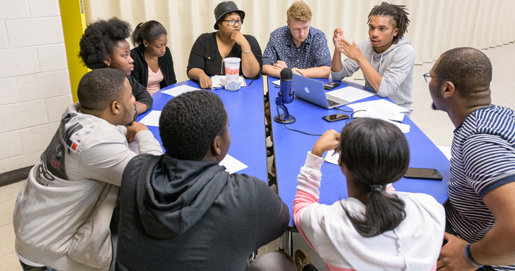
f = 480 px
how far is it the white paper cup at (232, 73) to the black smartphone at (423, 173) 4.4 ft
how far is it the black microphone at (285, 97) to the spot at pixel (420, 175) 2.6 ft
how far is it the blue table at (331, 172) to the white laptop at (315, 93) 2.4 ft
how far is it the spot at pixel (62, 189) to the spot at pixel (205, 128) 2.0 ft
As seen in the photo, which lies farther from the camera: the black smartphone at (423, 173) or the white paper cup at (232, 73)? the white paper cup
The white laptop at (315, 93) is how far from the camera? 8.5 ft
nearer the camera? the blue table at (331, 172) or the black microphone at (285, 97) the blue table
